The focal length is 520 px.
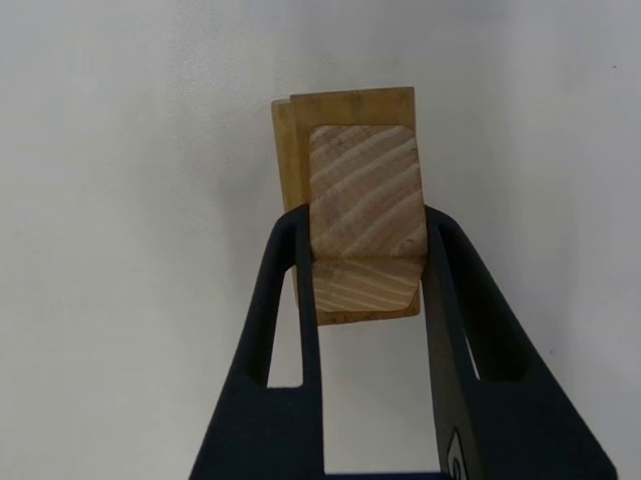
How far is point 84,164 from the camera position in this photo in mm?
163

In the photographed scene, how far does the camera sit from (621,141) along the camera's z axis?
0.562 ft

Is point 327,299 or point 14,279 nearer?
point 327,299

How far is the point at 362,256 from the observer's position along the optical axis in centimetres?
11.0

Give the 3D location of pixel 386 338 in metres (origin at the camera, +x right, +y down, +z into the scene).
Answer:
(0.023, 0.035, 0.186)

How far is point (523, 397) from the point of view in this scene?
0.076 meters

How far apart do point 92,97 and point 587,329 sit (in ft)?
0.613

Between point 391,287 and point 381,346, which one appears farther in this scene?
point 381,346

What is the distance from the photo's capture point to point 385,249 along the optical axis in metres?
0.110

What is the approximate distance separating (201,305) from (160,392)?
0.038 m

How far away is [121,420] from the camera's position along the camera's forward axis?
0.625 ft

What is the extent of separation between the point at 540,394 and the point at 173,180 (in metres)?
0.127

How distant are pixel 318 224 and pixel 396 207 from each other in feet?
0.057

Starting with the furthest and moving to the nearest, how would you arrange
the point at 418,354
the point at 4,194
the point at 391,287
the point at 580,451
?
the point at 418,354
the point at 4,194
the point at 391,287
the point at 580,451

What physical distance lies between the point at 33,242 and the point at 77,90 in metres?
0.051

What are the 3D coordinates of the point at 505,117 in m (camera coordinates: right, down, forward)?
(0.059, -0.039, 0.167)

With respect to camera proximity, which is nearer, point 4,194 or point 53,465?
point 4,194

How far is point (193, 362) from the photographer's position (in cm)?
18.5

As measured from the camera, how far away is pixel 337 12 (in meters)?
0.155

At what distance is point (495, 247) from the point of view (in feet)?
0.589

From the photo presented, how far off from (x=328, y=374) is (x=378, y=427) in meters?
0.031

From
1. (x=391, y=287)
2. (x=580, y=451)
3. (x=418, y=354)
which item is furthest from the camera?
(x=418, y=354)

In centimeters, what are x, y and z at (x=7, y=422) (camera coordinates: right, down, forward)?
(-11.3, 6.6, 18.9)
